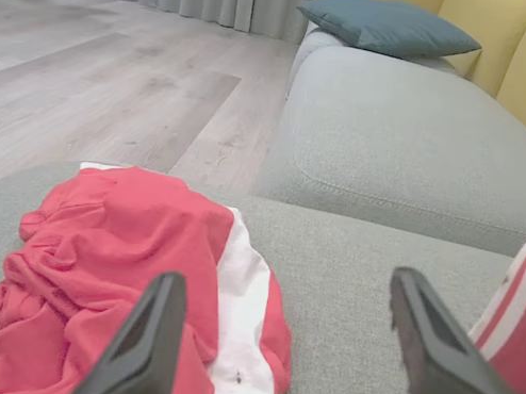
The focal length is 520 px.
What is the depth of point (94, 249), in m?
0.276
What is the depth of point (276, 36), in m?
3.641
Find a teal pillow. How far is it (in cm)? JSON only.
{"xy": [385, 28], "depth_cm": 164.5}
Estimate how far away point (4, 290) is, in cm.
26.5
